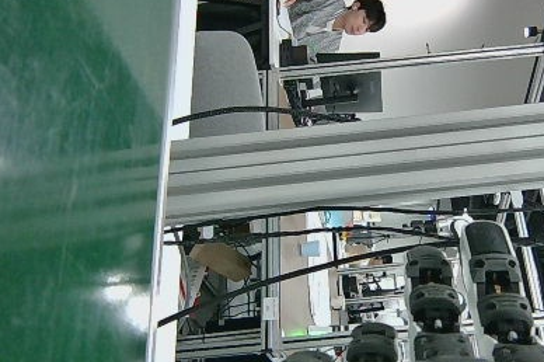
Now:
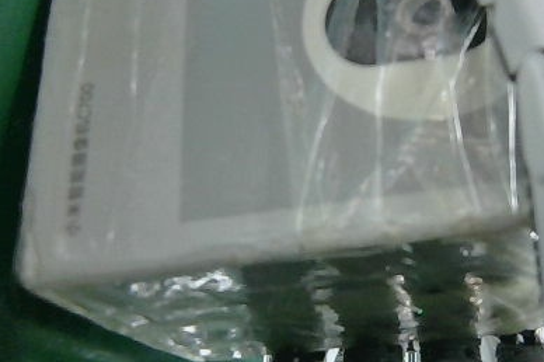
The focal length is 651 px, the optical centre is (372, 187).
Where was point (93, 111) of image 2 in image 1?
out of view
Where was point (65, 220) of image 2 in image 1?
out of view
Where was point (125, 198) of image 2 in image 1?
out of view
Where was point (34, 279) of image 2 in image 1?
out of view
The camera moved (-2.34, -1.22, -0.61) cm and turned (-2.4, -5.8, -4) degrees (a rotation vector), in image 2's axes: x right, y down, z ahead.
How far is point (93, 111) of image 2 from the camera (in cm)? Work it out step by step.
Same point in image 1: out of view, so can't triangulate
Estimated depth: about 9.6 cm
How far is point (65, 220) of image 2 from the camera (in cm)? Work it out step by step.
Same point in image 1: out of view, so can't triangulate
Estimated depth: about 8.9 cm
